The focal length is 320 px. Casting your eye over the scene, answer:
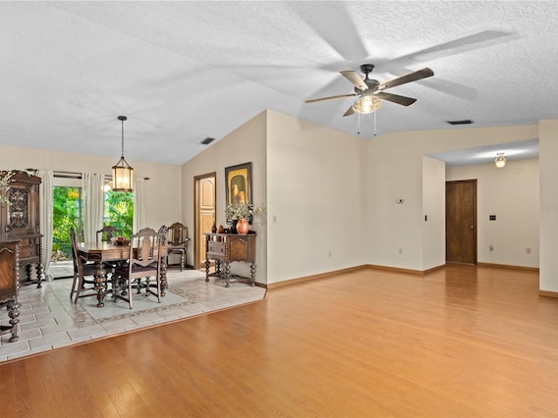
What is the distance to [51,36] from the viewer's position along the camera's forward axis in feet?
9.99

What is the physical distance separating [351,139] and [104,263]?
211 inches

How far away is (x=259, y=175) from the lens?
5.60m

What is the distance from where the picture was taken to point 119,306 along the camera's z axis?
4204 mm

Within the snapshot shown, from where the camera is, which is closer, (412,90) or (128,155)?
(412,90)

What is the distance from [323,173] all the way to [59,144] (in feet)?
16.6

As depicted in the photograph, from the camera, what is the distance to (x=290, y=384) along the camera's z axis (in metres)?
2.40

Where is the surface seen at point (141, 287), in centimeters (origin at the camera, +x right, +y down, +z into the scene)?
(-220, 127, 507)

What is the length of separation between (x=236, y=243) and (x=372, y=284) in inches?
100

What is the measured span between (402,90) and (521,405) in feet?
11.8

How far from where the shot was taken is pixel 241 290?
5.18m

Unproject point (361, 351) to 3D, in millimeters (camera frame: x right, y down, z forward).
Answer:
(748, 1310, 2978)

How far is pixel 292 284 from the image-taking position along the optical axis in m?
5.71

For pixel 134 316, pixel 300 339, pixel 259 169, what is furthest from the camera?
pixel 259 169

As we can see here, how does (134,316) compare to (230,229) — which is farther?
(230,229)

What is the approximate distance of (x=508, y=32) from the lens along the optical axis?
111 inches

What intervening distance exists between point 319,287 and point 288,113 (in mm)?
3085

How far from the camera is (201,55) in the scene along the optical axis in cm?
356

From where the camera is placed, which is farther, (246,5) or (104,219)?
(104,219)

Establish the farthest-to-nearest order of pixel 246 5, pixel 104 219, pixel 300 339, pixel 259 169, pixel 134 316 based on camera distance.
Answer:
pixel 104 219 → pixel 259 169 → pixel 134 316 → pixel 300 339 → pixel 246 5

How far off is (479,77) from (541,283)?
11.2ft

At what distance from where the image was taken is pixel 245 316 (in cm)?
395

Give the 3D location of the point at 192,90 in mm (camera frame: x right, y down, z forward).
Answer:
(-1232, -1672, 4500)
